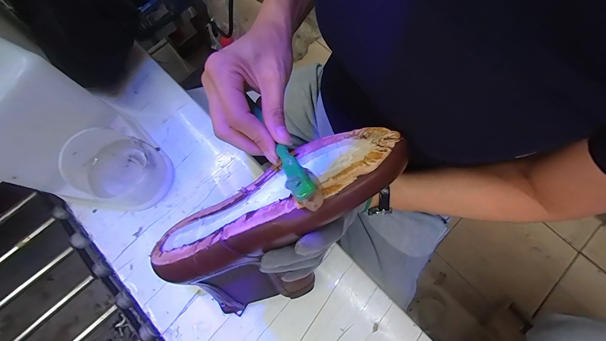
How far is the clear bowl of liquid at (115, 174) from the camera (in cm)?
35.7
